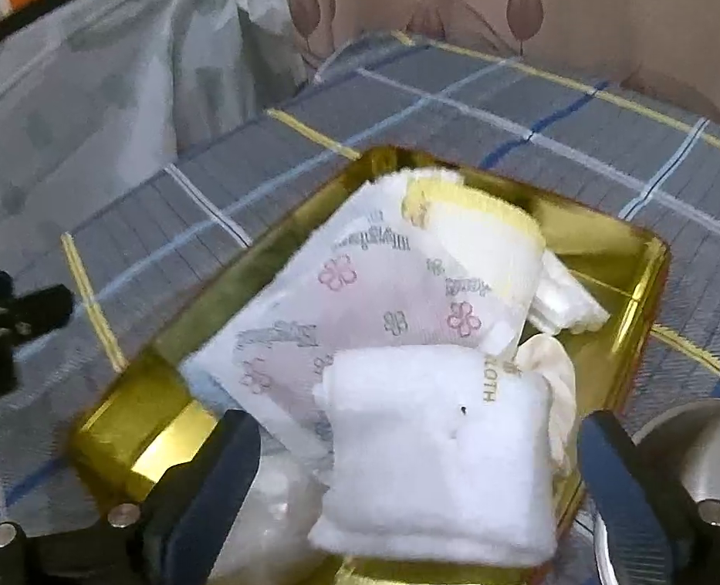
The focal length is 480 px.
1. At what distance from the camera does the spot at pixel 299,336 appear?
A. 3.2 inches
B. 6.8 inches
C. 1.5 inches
B.
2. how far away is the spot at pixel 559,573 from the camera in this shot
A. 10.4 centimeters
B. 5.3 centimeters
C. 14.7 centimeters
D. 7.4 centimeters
C.
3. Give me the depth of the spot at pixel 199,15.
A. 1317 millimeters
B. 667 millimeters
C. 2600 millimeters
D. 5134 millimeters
B.
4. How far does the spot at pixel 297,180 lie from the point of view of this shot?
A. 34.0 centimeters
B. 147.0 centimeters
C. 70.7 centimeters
A.
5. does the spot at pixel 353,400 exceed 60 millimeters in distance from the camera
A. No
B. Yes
B.
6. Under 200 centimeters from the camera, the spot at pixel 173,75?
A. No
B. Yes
B.
